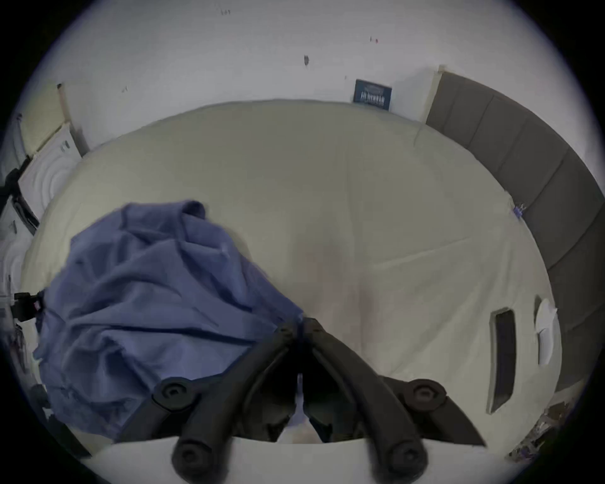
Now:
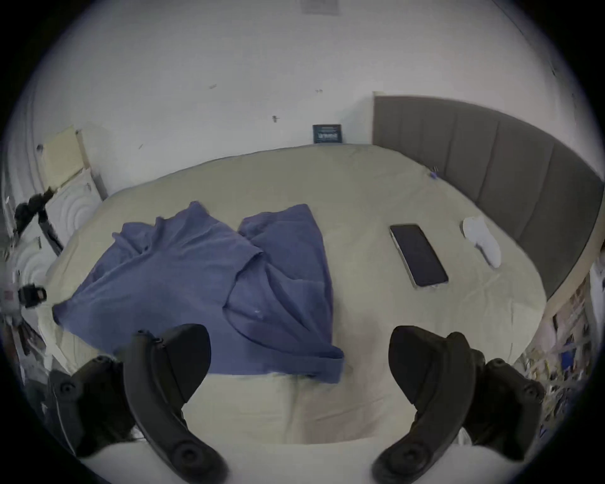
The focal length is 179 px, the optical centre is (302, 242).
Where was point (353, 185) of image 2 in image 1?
[442, 206]
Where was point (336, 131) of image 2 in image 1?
[384, 95]
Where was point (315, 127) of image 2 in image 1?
[358, 82]
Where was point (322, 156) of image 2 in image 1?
[376, 127]
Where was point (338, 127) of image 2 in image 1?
[388, 90]
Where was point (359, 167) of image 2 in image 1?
[435, 164]
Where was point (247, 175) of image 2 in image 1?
[258, 136]
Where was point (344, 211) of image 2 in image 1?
[443, 276]
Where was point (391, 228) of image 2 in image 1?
[490, 321]
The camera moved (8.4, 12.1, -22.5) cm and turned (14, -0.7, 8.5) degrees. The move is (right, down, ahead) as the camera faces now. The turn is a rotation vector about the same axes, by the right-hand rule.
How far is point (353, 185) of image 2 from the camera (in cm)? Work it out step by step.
Match in image 1: (442, 206)
Lens distortion: too large to triangulate
Estimated depth ~ 46.2 cm
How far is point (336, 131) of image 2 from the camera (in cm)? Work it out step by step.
Match in image 1: (384, 95)
Lens distortion: too large to triangulate
Estimated depth ~ 95.3 cm
